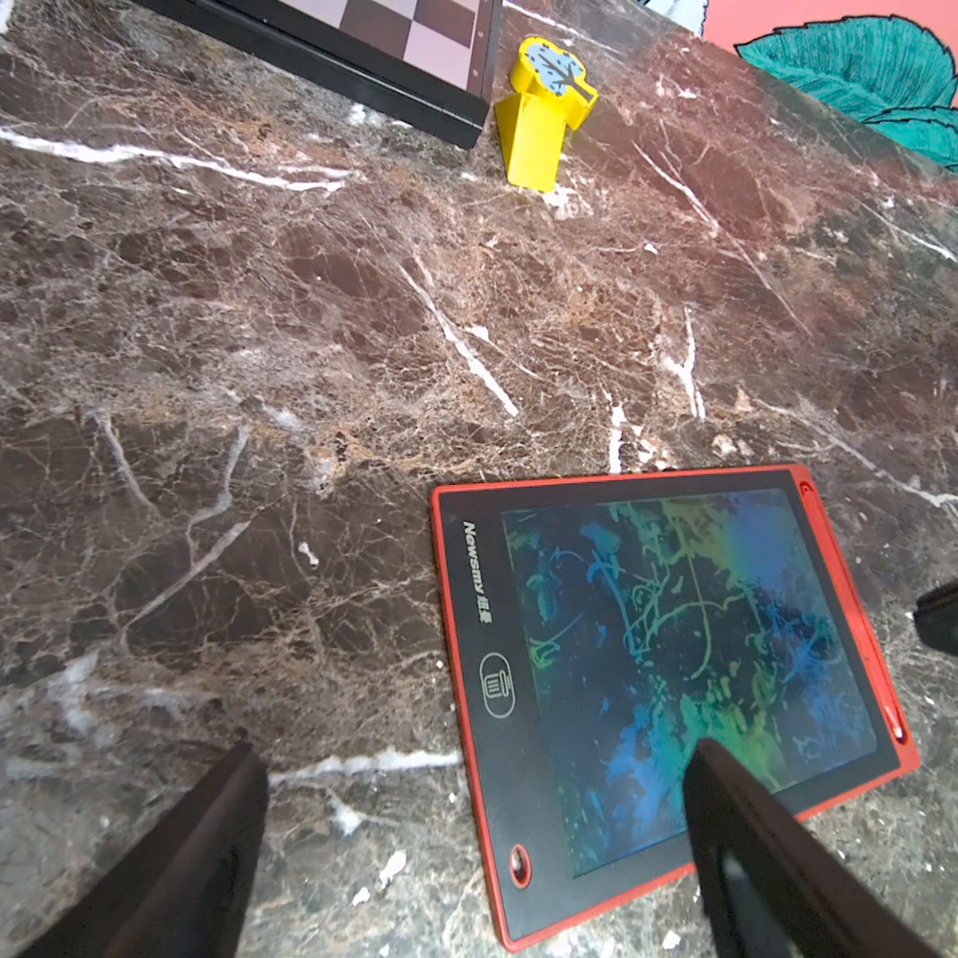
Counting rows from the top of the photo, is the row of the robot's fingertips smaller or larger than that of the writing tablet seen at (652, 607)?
Larger.
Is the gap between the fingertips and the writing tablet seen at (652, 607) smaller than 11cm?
Nope.
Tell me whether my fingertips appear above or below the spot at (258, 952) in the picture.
Above.
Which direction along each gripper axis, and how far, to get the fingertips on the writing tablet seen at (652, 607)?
7.7cm right; 6.5cm down; 11.6cm forward.
